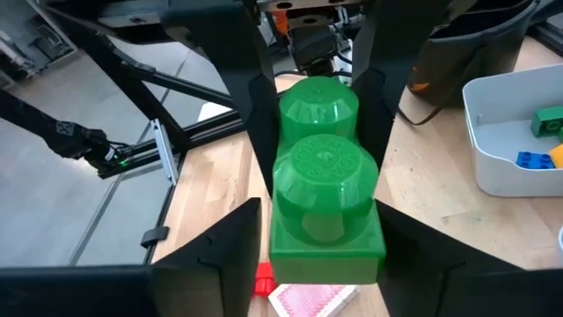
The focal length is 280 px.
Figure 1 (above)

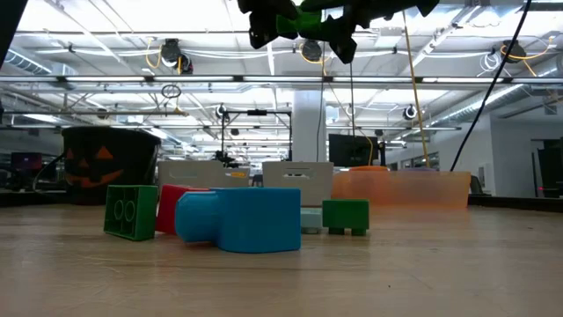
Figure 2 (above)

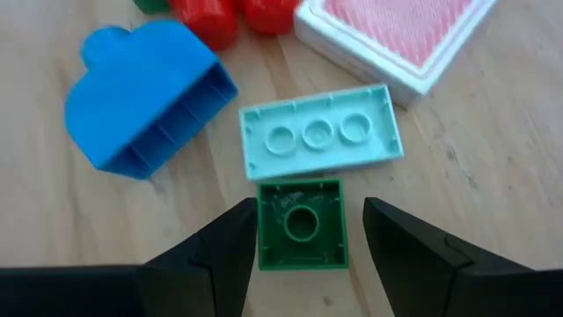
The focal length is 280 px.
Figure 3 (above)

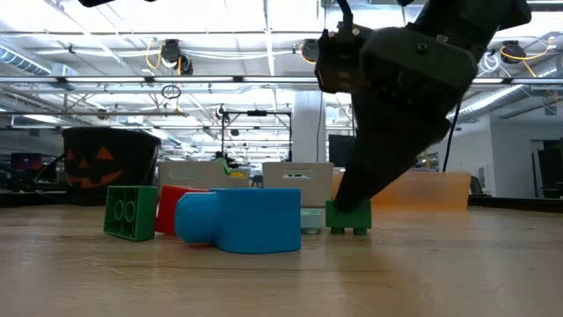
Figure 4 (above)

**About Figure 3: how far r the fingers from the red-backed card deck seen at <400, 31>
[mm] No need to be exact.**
81 millimeters.

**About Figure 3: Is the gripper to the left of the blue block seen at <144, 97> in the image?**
No.

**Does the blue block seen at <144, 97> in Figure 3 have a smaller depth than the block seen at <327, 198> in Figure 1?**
No.

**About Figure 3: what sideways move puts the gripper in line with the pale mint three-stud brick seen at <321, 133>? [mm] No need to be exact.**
Right 6 millimeters.

